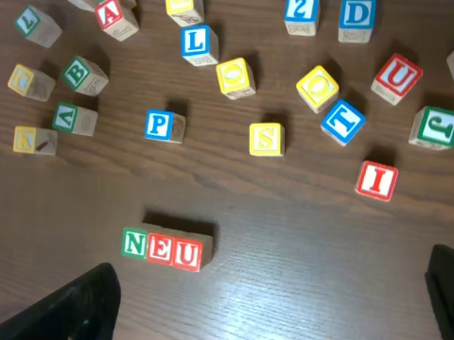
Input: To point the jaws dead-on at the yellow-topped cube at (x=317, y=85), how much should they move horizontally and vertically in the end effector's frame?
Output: Right 4.9 cm, up 2.4 cm
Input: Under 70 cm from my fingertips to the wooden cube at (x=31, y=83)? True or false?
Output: True
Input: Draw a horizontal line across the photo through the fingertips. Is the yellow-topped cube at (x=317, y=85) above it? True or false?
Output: True
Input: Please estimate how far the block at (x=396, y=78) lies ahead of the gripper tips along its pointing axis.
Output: 20.5 cm
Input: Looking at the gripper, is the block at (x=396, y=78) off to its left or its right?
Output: Right
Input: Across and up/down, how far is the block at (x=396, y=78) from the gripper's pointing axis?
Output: Right 11.6 cm, up 3.2 cm
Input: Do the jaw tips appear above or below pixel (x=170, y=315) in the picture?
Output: Above
